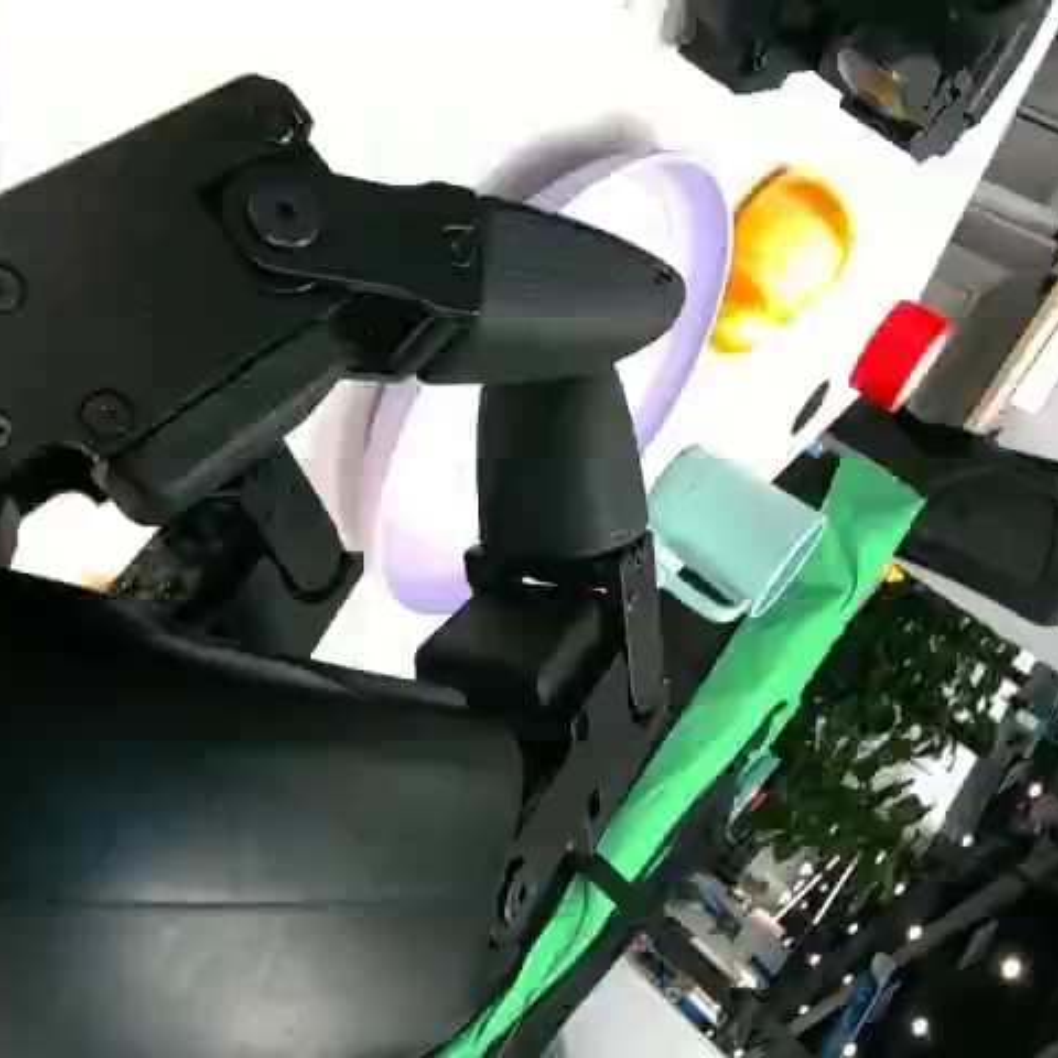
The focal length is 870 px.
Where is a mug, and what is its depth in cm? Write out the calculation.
Location: (724, 523)
Endpoints: (683, 602), (757, 479)
Size in pixels = sqrt((757 - 683)^2 + (602 - 479)^2) = 144 px
Real size ≈ 9.0 cm
Depth = focal length * real size / size in pixels = 870 * 9.0 / 144 = 54.4 cm
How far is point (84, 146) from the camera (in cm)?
15.9
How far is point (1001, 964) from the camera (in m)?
4.409
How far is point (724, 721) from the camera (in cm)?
96.9
